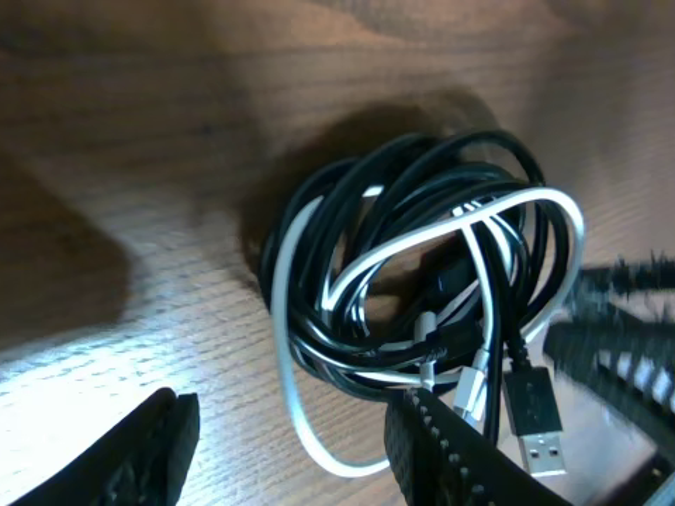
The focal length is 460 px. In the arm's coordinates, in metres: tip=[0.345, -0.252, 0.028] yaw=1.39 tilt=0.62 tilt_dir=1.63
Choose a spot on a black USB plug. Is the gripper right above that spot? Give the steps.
Black USB plug: pixel (530, 398)
Going straight down, the gripper lands at: (213, 340)
Gap right in the picture ≈ 0.078 m
Gap up in the picture ≈ -0.020 m
Picture right, in the arm's axes = (cos(yaw), sin(yaw)) = (cos(1.39), sin(1.39)) = (0.180, 0.984)
Picture up, in the arm's axes = (-sin(yaw), cos(yaw)) = (-0.984, 0.180)
Move = gap right · picture right + gap up · picture up = 0.078 · (0.180, 0.984) + (-0.020) · (-0.984, 0.180) = (0.034, 0.073) m
Target = tip + move = (0.345, -0.252) + (0.034, 0.073) = (0.379, -0.179) m
Length of the move = √(0.034² + 0.073²) = 0.081 m
Lined up (within 0.02 m)? 0.081 ≥ 0.02, so no
